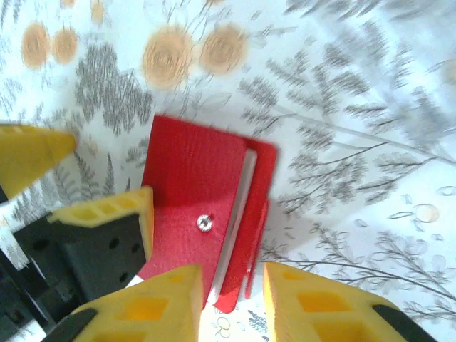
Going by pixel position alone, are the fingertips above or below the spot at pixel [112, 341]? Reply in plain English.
In the photo, the fingertips are above the spot at pixel [112, 341].
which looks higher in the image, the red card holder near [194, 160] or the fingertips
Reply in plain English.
In the image, the red card holder near [194, 160] appears higher than the fingertips.
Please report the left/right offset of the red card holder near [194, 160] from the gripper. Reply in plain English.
I need to move sideways to line up with the red card holder near [194, 160], and the move is 0.8 inches to the left.
